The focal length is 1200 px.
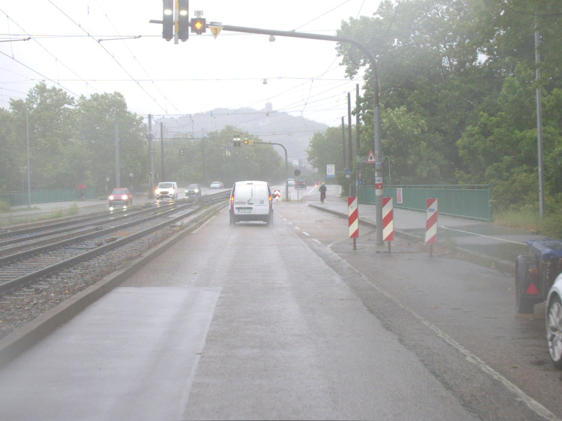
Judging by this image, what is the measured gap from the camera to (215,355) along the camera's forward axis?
10713 mm

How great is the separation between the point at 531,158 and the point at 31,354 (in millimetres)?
37234

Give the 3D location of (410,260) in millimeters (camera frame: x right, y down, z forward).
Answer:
(2601, 1004, 24119)

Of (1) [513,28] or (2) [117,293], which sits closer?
(2) [117,293]

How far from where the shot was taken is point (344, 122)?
1072 inches

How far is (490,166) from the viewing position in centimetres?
4773

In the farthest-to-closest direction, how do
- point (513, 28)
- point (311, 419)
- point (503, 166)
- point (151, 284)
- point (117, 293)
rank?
point (503, 166) → point (513, 28) → point (151, 284) → point (117, 293) → point (311, 419)

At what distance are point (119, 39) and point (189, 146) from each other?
129 inches

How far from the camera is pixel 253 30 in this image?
3116 cm

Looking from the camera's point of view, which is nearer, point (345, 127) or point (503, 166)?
point (345, 127)

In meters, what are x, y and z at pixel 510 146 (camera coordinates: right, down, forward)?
(9.19, -2.53, 48.32)

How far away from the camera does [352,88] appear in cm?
2749

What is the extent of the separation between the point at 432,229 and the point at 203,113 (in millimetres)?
7535

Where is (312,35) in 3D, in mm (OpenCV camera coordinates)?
(820, -4549, 31403)

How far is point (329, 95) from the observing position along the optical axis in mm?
27706

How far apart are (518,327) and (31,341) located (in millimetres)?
5463

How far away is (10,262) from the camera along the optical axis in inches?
932

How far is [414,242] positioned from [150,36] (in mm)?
8712

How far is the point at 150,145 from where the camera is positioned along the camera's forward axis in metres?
31.3

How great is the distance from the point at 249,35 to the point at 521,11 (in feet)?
22.7

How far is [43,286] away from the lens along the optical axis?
18305 millimetres

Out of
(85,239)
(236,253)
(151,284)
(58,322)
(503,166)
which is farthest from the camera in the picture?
(503,166)

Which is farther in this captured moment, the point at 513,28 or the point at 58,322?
the point at 513,28
